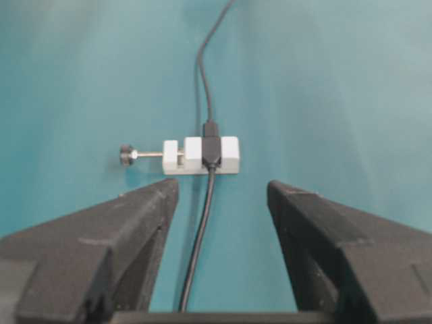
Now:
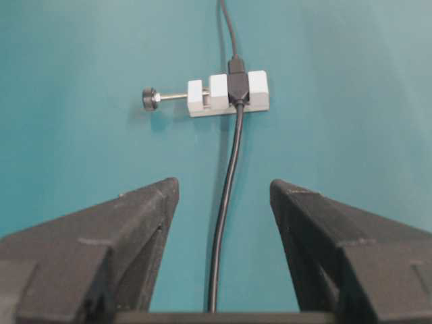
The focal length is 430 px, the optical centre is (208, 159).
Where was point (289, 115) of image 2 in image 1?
[257, 180]
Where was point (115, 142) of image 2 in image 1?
[89, 194]
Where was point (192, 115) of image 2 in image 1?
[165, 173]
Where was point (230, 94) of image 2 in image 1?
[203, 157]
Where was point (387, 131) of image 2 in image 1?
[345, 202]
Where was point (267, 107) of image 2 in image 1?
[237, 171]
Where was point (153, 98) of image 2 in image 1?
[130, 155]
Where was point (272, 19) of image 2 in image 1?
[245, 88]
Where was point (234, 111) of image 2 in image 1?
[206, 172]
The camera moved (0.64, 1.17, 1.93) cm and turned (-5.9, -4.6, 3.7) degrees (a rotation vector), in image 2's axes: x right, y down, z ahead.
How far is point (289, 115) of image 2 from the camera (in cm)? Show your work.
Match in image 1: (257, 180)
Lens distortion: small
Without the rotation = (257, 180) rotated by (5.9, 4.6, -3.7) degrees = (292, 131)
Disparity in y = 131 - 115 = 16 px
Pixels from centre = 131 - 159 = -28 px
Depth = (focal length × move down - pixels from centre × move ahead) / disparity = (430 × 1.17 - (-28) × 1.93) / 16 = (503.1 - (-54.04)) / 16 = 557.14 / 16 = 34.8 cm
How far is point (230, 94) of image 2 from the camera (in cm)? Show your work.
Match in image 1: (203, 157)
Lens distortion: small
Without the rotation = (203, 157) rotated by (5.9, 4.6, -3.7) degrees = (236, 112)
Disparity in y = 112 - 94 = 18 px
Pixels from centre = 112 - 159 = -47 px
Depth = (focal length × move down - pixels from centre × move ahead) / disparity = (430 × 1.17 - (-47) × 1.93) / 18 = (503.1 - (-90.71)) / 18 = 593.81 / 18 = 33.0 cm
